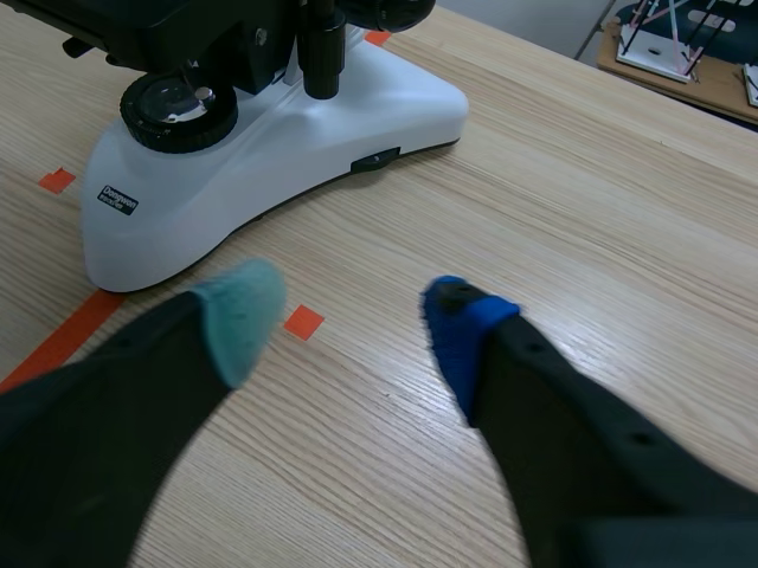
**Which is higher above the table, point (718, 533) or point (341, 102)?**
Point (718, 533).

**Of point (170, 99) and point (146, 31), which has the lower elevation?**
Point (170, 99).

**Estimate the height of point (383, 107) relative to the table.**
4.9 cm.

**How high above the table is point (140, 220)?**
5.5 cm.

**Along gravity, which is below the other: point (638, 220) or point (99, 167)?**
Point (638, 220).

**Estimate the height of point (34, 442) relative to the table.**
21.7 cm.

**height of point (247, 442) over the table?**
0.0 cm.

